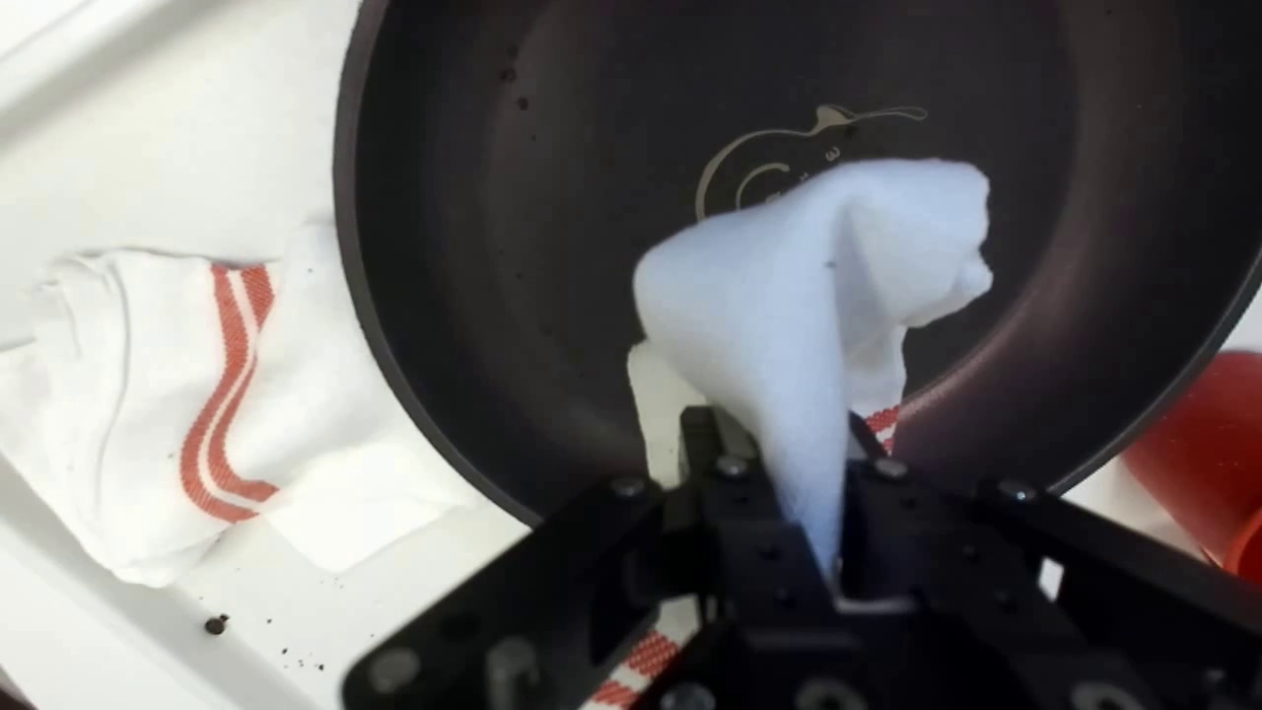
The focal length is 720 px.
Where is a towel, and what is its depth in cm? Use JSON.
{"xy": [758, 287], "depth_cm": 12.9}
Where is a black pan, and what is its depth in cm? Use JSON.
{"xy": [532, 257], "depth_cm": 29.8}
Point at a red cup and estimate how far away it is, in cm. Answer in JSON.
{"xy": [1197, 455], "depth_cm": 29.8}
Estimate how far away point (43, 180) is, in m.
0.277
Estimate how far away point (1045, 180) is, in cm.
28.9
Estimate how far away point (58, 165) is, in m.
0.274
